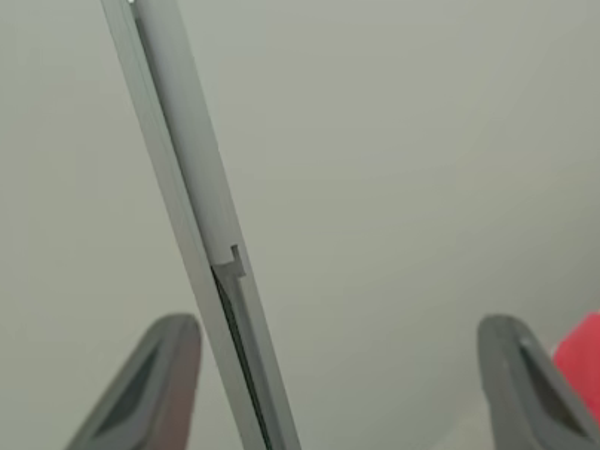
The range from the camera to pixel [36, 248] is 633 millimetres.
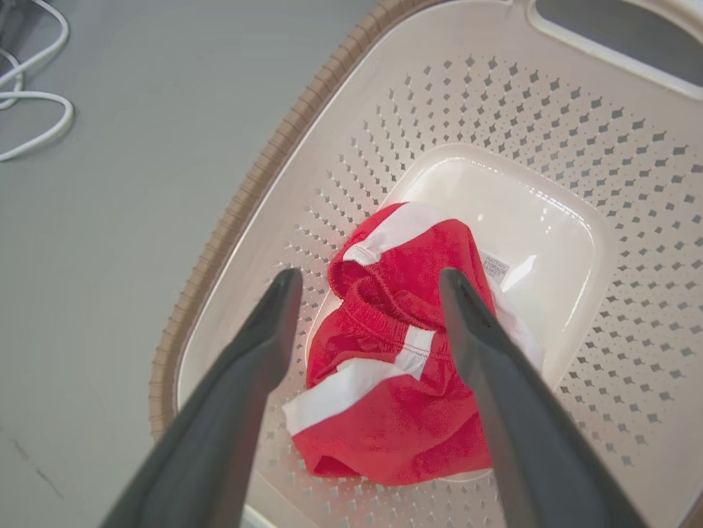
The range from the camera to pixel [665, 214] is 194 millimetres.
